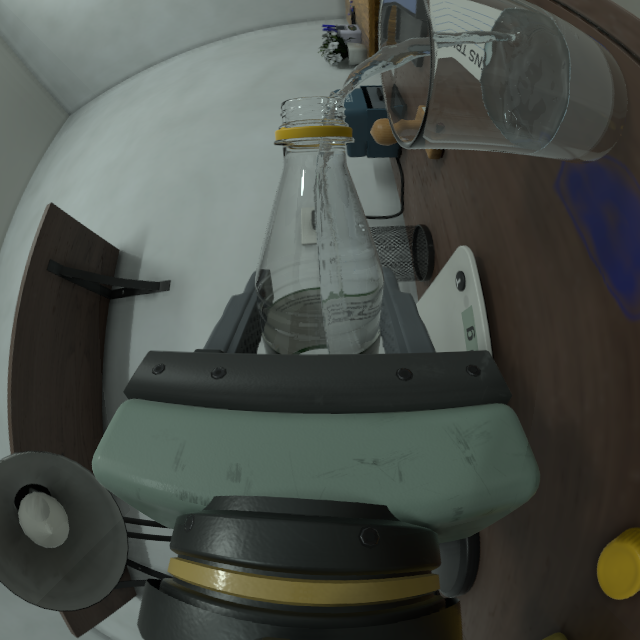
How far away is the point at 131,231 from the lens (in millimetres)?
574

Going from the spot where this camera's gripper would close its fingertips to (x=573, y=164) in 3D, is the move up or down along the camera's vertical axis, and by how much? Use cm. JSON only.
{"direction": "up", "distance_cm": 5.5}

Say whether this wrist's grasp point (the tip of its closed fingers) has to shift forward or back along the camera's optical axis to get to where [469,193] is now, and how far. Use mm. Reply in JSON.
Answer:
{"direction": "forward", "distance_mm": 48}

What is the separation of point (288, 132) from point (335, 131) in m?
0.016

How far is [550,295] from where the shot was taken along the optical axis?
12.3 cm

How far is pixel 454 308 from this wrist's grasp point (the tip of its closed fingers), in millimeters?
148

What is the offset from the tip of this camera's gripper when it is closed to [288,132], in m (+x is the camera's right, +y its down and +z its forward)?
(-0.012, -0.043, -0.081)

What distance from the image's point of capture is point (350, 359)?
0.077 m

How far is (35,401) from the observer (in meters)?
0.298

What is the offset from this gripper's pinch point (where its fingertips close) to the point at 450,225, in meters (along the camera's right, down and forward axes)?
(0.139, -0.080, 0.106)

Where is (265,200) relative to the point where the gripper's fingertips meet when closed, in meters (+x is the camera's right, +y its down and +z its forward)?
(-0.115, -0.227, 0.379)

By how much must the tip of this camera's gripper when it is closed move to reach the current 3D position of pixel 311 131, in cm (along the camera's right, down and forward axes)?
(-0.4, -4.2, -8.3)

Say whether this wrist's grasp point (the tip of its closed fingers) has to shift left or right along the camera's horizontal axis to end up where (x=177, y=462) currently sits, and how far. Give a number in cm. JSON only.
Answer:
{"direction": "left", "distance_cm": 3.2}

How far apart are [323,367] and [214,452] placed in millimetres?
36

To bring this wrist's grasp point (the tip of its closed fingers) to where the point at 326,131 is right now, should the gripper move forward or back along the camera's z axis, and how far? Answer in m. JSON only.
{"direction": "back", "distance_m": 0.082}

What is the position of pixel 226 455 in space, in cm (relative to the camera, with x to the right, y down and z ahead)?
(-2.0, 2.9, 5.2)

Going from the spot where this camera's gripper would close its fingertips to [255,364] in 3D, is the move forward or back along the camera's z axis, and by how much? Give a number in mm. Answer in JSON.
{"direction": "back", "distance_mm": 86}

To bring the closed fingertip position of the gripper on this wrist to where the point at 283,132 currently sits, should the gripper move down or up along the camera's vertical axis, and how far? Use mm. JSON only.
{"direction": "up", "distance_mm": 44}

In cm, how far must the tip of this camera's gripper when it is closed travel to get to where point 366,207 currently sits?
41.1

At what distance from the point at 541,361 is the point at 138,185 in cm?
90.5
